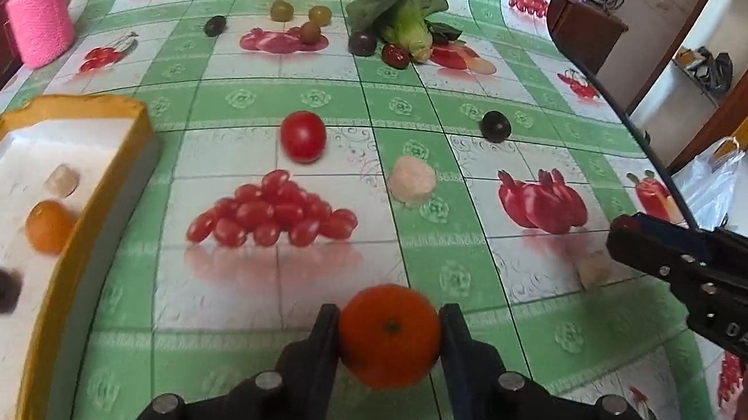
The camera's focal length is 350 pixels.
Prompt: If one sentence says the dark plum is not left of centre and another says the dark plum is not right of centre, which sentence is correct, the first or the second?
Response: The first

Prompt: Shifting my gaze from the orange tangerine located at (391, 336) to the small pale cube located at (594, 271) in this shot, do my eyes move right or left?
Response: Right

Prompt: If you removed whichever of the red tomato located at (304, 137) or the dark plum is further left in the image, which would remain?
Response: The dark plum

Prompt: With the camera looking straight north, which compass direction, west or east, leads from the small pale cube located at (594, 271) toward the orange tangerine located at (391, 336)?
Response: West

